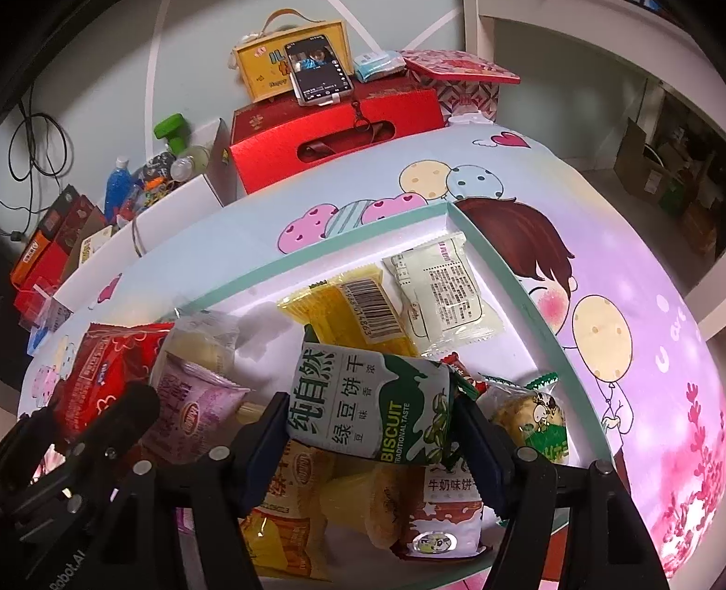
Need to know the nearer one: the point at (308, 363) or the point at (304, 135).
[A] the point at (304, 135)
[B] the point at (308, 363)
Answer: B
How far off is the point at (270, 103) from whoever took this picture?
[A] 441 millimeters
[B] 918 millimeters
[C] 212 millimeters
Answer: A
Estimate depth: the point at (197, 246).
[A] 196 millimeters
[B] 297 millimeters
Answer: B
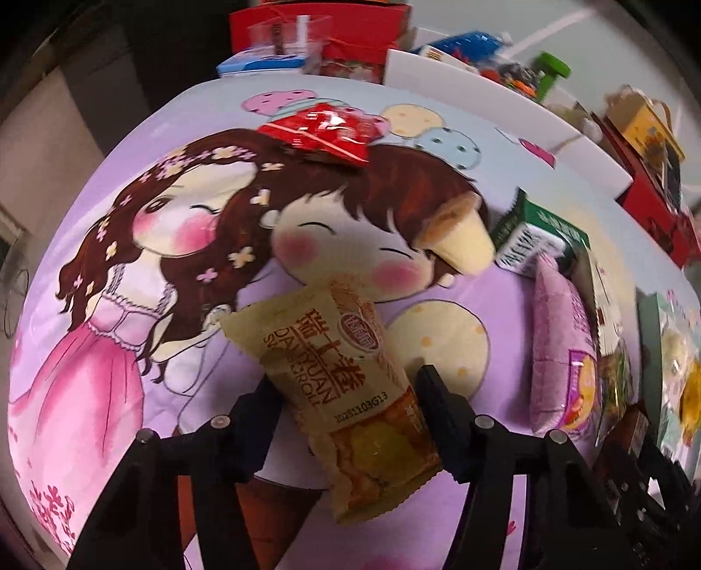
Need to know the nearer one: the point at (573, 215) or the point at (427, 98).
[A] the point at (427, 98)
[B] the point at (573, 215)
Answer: B
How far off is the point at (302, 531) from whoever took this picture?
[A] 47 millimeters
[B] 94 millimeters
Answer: B
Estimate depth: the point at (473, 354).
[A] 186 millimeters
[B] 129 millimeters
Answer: B
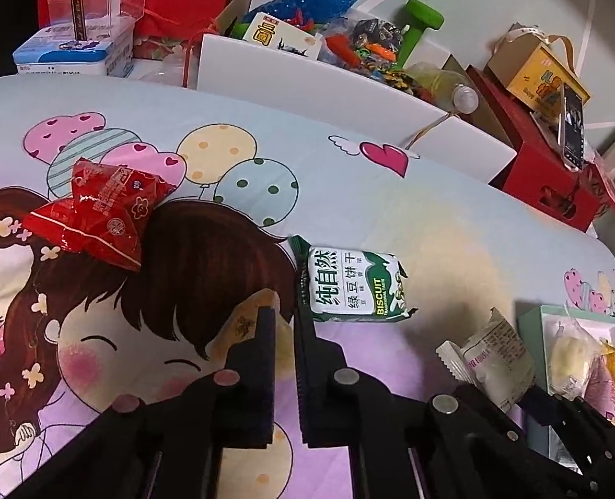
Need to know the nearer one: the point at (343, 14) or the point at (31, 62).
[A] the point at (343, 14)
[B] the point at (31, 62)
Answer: B
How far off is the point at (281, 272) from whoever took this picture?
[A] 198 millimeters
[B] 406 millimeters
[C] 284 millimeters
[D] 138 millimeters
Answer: A
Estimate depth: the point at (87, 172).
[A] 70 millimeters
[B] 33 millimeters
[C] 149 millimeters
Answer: C
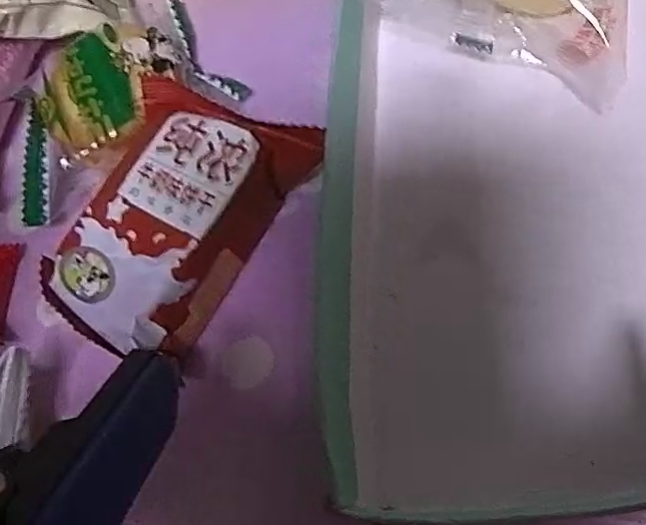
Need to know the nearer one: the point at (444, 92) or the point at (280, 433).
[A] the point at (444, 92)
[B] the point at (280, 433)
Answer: B
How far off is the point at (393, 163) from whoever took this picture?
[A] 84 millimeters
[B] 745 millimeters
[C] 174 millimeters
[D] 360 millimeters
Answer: C
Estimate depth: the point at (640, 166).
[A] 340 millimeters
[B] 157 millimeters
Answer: B
